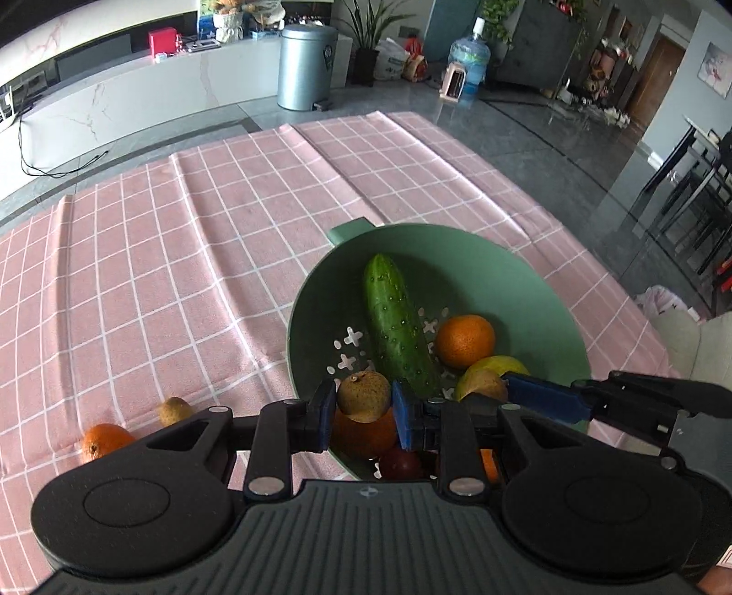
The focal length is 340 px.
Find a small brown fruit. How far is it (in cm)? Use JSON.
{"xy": [174, 410], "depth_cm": 19.0}
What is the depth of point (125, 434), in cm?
17.3
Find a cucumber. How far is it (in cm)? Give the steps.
Location: (397, 335)
Edge pixels: (371, 337), (420, 321)
Span in pixels = sqrt((420 - 371)^2 + (337 - 321)^2) = 52 px
Actual span ≈ 3.4 cm
Distance from the camera = focal length * actual span / span in pixels = 340 * 3.4 / 52 = 22.2 cm
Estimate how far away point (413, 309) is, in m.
0.22
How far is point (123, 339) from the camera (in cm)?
22.9
